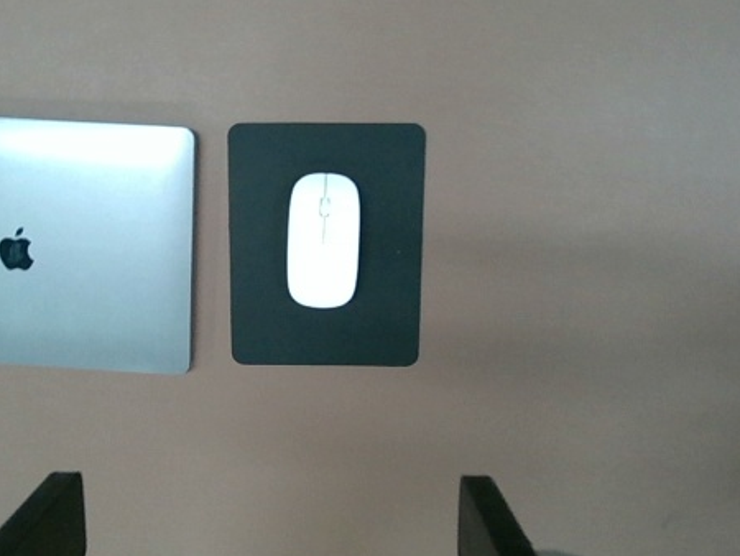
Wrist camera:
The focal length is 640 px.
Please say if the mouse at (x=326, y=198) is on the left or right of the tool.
right
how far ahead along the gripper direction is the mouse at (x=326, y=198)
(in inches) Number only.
14.5
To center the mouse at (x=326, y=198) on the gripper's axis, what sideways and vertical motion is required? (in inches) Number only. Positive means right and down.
[0.9, -3.4]
